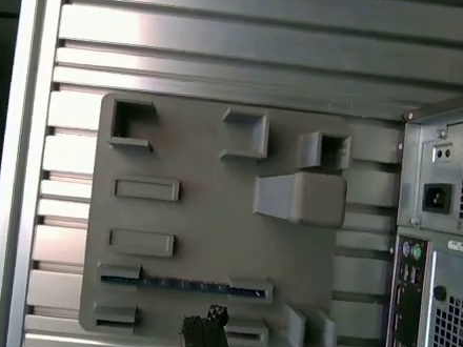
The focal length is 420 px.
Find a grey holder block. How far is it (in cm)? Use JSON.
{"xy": [304, 198], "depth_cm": 22.7}
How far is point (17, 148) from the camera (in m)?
0.37
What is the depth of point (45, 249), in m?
0.37
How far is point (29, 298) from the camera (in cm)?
36.7
